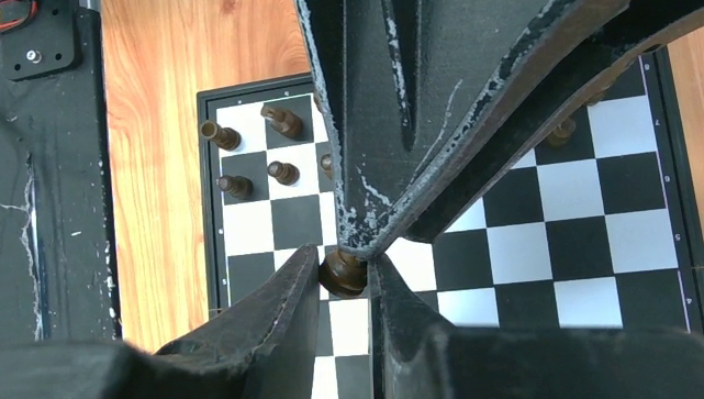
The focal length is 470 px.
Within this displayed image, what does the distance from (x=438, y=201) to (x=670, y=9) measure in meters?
0.068

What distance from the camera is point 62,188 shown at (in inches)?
15.37

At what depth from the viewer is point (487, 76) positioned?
9.4cm

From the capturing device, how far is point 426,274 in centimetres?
30.1

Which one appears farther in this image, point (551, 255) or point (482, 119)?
point (551, 255)

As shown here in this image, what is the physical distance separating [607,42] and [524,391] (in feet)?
0.320

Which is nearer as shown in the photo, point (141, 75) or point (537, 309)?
point (537, 309)

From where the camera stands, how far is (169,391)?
4.4 centimetres

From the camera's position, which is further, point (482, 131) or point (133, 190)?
point (133, 190)

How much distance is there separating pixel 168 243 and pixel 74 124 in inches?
5.28

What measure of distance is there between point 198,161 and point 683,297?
340 mm

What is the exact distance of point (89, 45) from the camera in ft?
1.309

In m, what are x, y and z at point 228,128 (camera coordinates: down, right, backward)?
(-0.051, -0.089, -0.343)

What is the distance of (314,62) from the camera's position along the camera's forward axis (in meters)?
0.114

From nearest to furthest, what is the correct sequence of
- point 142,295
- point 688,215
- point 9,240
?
1. point 688,215
2. point 142,295
3. point 9,240

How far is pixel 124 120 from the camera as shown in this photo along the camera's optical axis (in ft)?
1.266

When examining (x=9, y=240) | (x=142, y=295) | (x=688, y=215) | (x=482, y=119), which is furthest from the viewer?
(x=9, y=240)

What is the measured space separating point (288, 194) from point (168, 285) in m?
0.124

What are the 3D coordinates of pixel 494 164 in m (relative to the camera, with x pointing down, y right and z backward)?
(-0.009, 0.038, -0.124)

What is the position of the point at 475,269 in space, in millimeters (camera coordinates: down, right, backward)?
(44, 78, -295)

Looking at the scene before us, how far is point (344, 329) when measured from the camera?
30.9 centimetres

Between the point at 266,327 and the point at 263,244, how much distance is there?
0.807ft

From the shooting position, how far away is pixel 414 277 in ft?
0.994
